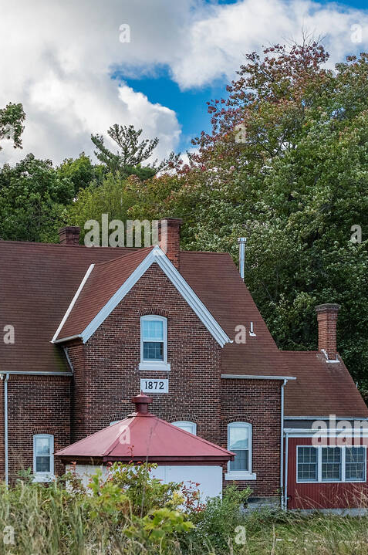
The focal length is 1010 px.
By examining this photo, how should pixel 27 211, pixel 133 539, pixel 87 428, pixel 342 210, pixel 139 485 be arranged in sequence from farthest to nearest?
1. pixel 27 211
2. pixel 342 210
3. pixel 87 428
4. pixel 139 485
5. pixel 133 539

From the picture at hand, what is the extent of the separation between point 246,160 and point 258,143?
3.99 feet

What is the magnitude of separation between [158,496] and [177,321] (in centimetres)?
1971

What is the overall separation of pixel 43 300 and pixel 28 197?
63.5ft

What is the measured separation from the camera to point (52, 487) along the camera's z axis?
10.4m

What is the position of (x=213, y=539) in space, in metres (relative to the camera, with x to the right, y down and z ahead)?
(0.36, 3.24, 12.50)

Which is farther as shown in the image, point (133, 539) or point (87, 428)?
point (87, 428)

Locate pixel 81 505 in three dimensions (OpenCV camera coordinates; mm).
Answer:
(-917, 2041, 8960)

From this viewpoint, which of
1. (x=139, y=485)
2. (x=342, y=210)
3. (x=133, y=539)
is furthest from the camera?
(x=342, y=210)

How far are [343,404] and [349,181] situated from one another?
29.7ft

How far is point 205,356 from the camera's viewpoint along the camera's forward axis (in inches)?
1201

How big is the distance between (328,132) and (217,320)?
1137 centimetres

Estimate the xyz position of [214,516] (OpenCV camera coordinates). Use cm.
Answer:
(41, 322, 1360)

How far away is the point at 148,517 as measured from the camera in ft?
29.8

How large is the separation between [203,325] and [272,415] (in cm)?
414

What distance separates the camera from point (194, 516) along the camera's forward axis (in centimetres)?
1165

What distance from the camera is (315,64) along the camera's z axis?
48315 millimetres

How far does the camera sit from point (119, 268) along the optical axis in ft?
101

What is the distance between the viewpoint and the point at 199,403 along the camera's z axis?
30.4 meters

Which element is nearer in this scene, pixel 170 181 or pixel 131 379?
pixel 131 379

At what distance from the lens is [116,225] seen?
177 ft

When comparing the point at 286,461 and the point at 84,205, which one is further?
the point at 84,205

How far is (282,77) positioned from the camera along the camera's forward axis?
4801 cm
